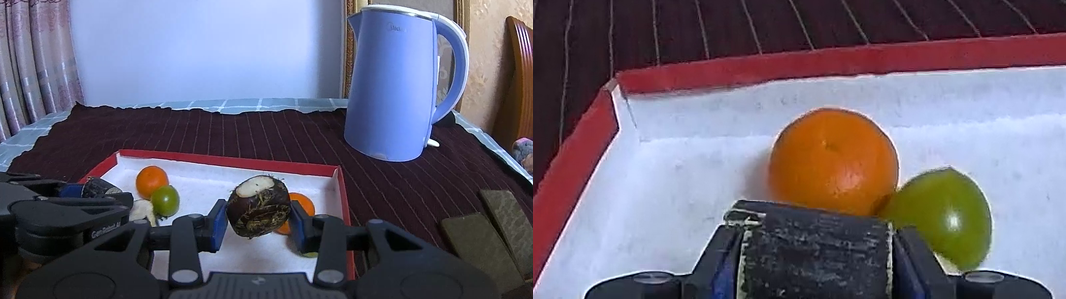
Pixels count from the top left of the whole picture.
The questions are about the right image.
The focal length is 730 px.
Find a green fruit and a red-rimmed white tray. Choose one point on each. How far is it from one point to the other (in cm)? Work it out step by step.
Green fruit: pixel (942, 216), depth ~ 20.6 cm
Red-rimmed white tray: pixel (553, 191), depth ~ 23.6 cm
Gap across the image ~ 12.6 cm
Depth gap = 23.6 - 20.6 = 3.0 cm
Distance = sqrt(gap across the image**2 + depth gap**2) = sqrt(12.6**2 + 3.0**2) = 13.0 cm
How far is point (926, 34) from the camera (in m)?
0.34
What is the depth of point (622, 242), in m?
0.25
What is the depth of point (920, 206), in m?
0.21
